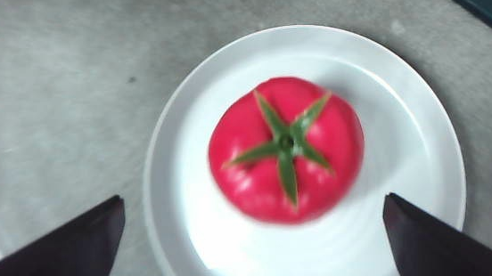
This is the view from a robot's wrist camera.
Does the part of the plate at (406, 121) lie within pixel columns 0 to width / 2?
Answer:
No.
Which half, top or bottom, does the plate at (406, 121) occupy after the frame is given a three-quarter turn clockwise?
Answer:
Top.
